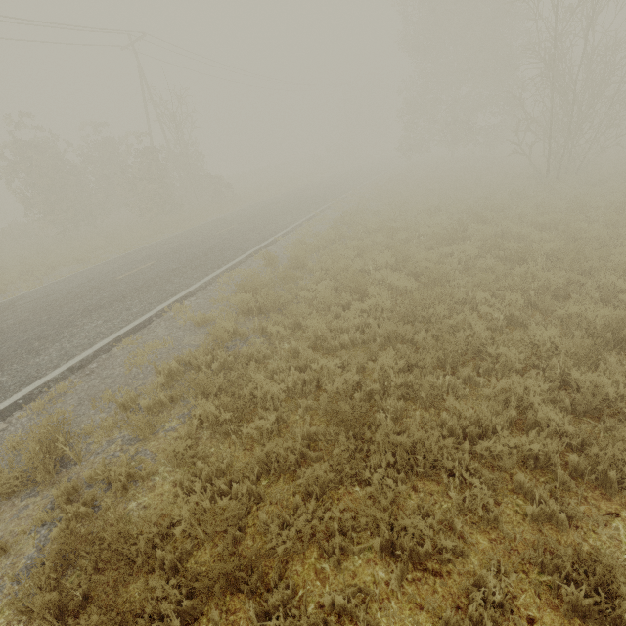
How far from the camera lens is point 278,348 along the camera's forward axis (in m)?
6.25

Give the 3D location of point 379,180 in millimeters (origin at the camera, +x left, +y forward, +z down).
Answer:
(-5751, 27266, -11545)

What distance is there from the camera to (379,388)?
16.0ft

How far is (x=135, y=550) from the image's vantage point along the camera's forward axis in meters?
3.19

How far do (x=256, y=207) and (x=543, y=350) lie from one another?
2030 cm

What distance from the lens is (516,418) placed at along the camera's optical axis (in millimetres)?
4258

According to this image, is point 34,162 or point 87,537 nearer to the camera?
point 87,537

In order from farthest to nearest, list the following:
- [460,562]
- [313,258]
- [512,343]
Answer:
[313,258]
[512,343]
[460,562]

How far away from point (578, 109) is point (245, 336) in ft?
63.6

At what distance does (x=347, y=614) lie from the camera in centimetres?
281

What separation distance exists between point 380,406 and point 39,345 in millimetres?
8047

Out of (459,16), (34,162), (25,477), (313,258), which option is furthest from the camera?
(459,16)

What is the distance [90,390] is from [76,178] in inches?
909

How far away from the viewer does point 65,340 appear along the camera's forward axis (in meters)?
7.55

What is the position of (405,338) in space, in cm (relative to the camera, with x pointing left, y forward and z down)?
(-171, 580, 48)

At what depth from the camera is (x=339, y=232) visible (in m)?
12.4

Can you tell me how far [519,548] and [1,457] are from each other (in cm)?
698

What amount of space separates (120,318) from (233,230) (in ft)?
29.4

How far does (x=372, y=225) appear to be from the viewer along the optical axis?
12.7 m

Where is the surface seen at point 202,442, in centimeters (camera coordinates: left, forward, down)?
(166, 473, 196)

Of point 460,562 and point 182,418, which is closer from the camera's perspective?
point 460,562

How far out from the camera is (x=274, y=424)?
4.63 meters

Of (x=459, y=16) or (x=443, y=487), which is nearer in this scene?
(x=443, y=487)
